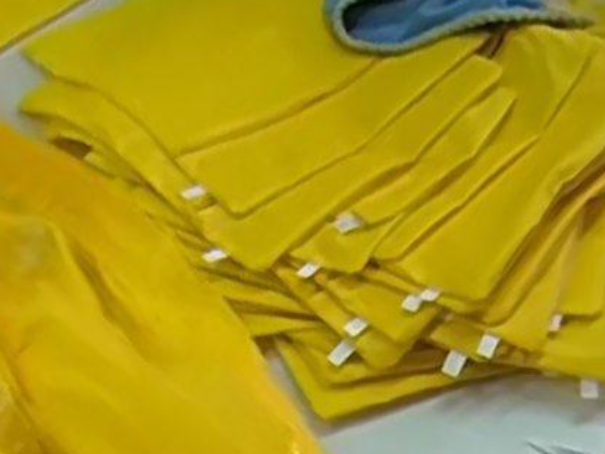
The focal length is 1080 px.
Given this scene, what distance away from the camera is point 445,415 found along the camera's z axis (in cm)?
65.4

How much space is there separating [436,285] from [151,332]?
17.6 centimetres

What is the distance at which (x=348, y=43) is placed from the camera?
88.0 cm

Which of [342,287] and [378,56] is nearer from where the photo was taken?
[342,287]

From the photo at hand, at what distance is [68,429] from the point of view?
1.844 feet

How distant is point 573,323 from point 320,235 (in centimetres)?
17.1

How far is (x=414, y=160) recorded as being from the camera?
0.76 metres

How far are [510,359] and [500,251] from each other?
0.07 m

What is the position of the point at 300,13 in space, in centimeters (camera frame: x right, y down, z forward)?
(-0.2, -17.2, 88.6)

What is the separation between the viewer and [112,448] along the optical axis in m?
0.55

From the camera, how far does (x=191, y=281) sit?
2.253 feet

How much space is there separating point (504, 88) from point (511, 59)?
0.086ft

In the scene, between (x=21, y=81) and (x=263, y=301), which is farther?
(x=21, y=81)

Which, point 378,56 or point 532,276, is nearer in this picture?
point 532,276

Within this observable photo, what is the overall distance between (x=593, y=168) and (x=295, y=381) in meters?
0.26

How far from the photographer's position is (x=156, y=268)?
69.5cm

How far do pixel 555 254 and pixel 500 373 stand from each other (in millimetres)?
100

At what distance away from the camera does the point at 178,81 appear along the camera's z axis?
0.90 m

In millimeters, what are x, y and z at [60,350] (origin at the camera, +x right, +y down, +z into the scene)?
(-130, 67, 582)

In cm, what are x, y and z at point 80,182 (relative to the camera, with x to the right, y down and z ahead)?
(-15.3, -3.0, 75.0)

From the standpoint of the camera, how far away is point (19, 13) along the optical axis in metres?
1.00
